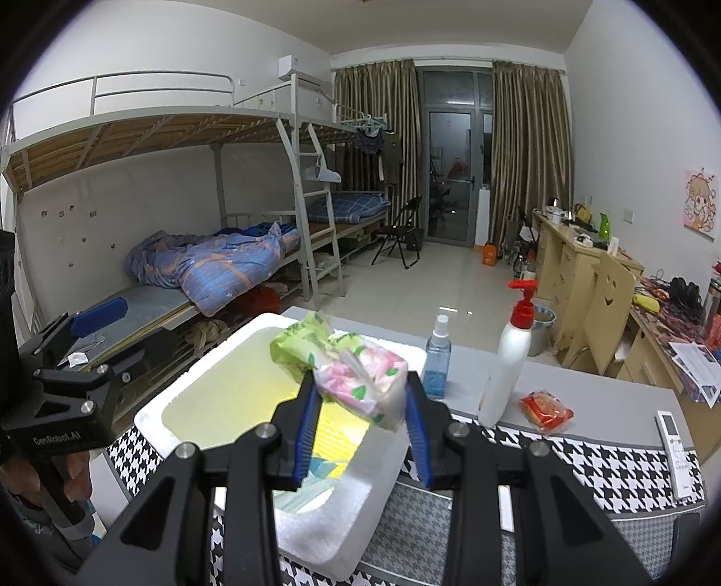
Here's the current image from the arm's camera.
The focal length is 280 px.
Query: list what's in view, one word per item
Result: bin, gripper, bottles, remote, packet, bed, ladder, curtains, door, chairs, desks
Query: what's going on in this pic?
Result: A two-jawed gripper is holding a crumpled green and pink floral item over a white bin in a dorm-style room with a bunk bed.
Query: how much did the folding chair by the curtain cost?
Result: can't tell from a photo
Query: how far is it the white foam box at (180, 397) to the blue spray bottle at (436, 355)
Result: 0.299 meters.
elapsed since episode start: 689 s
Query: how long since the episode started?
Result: It's been 689 s since the episode started.
